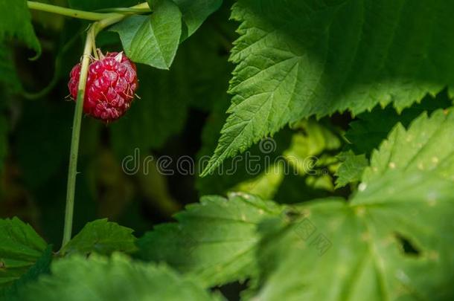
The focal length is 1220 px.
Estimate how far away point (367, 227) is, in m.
0.251
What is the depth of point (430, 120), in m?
0.292
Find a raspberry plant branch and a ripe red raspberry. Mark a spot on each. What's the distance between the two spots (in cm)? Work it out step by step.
Raspberry plant branch: at (75, 137), depth ≈ 32.2 cm
Ripe red raspberry: at (106, 86), depth ≈ 33.3 cm
Offset across the image ≈ 1.6 cm
Depth offset = 33.3 − 32.2 = 1.1 cm
Straight-line distance = √(offset across the image² + depth offset²) = √(1.6² + 1.1²) = 1.9 cm
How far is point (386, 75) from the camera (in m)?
0.307
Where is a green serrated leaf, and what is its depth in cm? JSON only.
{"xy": [210, 238], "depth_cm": 27.6}
